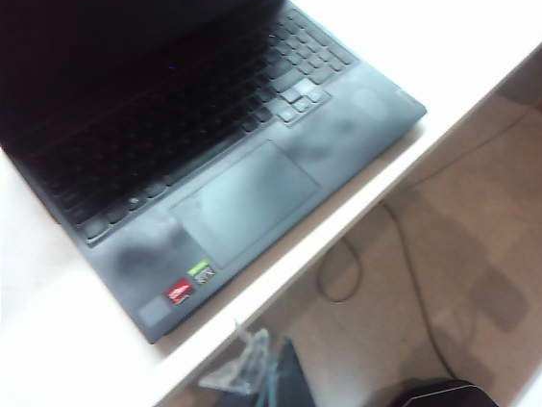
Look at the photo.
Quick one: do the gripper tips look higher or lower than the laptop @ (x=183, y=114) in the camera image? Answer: lower
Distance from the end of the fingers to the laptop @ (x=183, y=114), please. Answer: ~388 mm
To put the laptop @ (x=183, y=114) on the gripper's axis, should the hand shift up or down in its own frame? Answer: down
